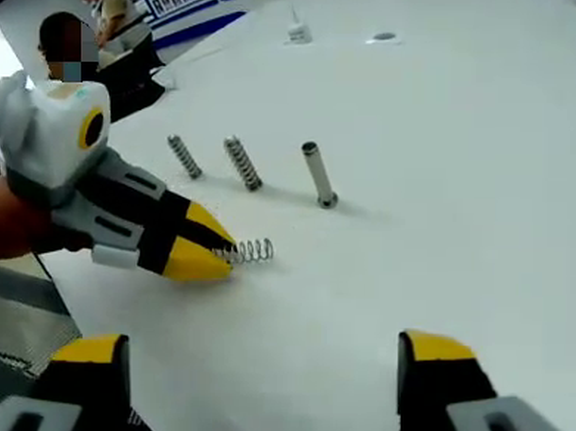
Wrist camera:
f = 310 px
In this image, the depth of the spot at 170,374 is roughly 189 millimeters.
In this image, the depth of the spot at 156,0 is roughly 2745 millimeters.
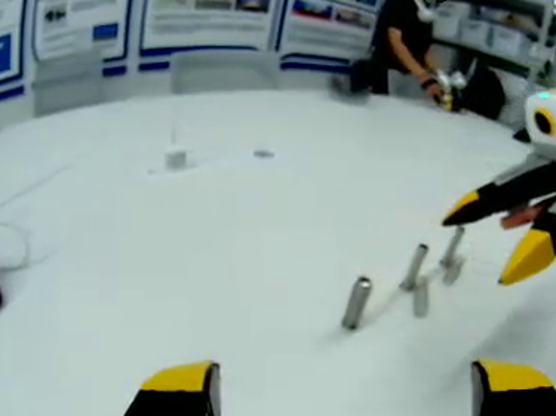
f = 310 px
In this image, the depth of the spot at 412,168 is roughly 615 millimeters.
In this image, the depth of the spot at 533,110 is roughly 194 millimeters.
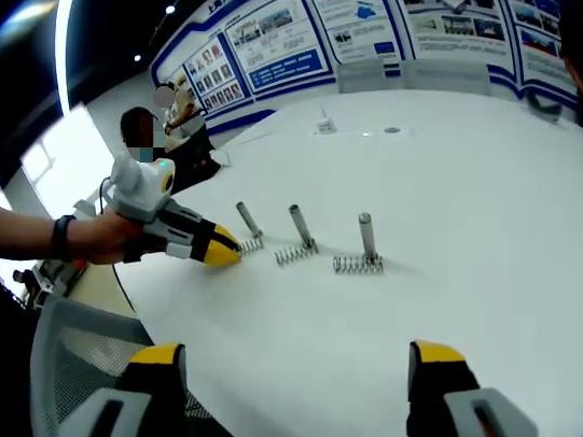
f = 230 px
In this image, the depth of the spot at 138,90 is roughly 3385 millimeters.
In this image, the depth of the spot at 259,326 is roughly 208 millimeters.
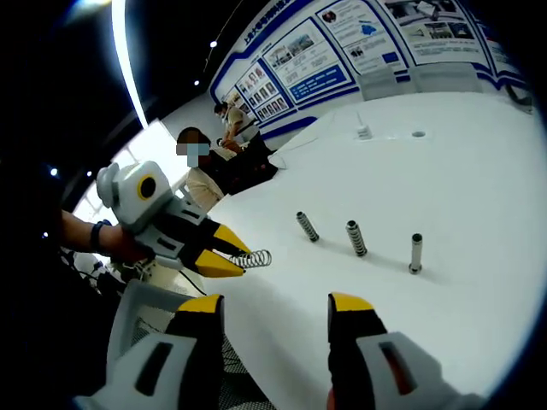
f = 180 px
In this image, the depth of the spot at 303,102 is roughly 2442 millimeters.
In this image, the depth of the spot at 268,143 is roughly 4012 millimeters.
